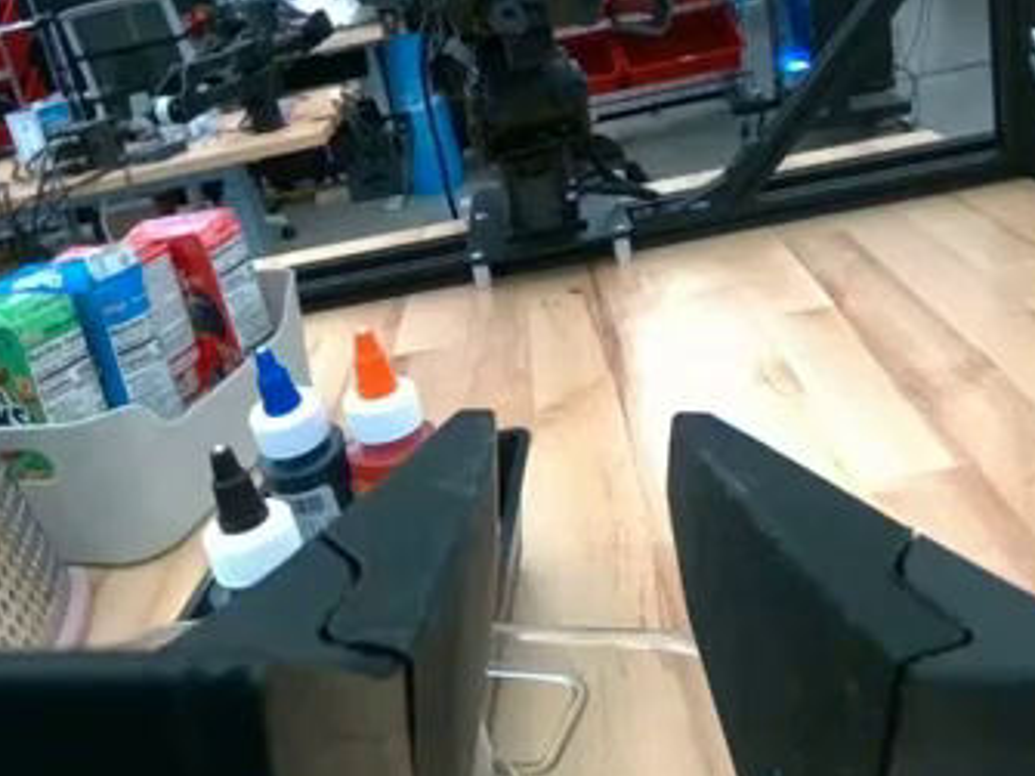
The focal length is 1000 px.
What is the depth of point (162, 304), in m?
0.539
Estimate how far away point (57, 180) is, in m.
2.125
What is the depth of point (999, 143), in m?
0.756
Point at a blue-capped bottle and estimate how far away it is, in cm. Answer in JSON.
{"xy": [307, 468], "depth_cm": 37.1}
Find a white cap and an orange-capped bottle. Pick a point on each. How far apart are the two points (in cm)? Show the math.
White cap: pixel (257, 542), depth ≈ 29.5 cm
Orange-capped bottle: pixel (387, 425), depth ≈ 36.1 cm
Gap in the image plane ≈ 4.1 cm
Depth gap = 36.1 - 29.5 = 6.6 cm
Total distance = sqrt(gap in the image plane^2 + depth gap^2) = sqrt(4.1^2 + 6.6^2) = 7.8 cm
